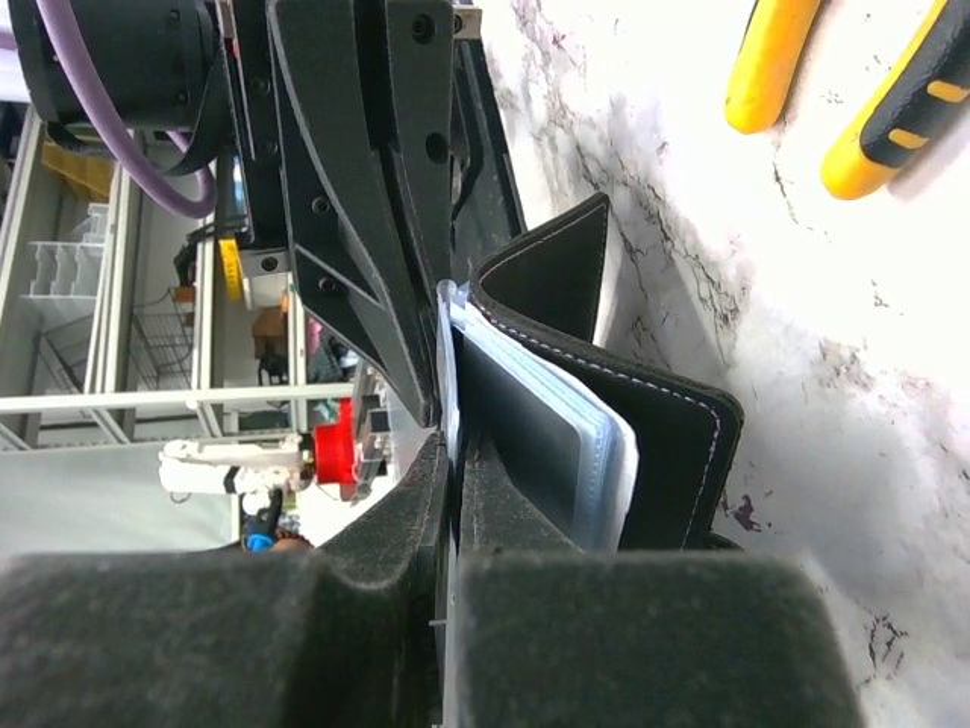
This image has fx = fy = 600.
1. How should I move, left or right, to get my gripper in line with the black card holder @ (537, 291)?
right
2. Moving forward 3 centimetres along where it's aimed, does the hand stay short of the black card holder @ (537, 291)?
Yes.
